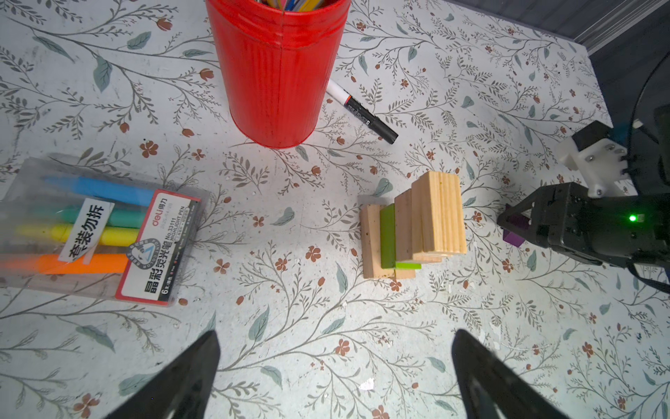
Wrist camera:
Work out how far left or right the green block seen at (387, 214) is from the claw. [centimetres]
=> About 5.7cm to the right, I think.
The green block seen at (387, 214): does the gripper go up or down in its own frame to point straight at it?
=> Move down.
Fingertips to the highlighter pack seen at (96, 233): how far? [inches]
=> That's about 9.0in.
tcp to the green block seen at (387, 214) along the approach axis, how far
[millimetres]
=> The green block seen at (387, 214): 157mm.
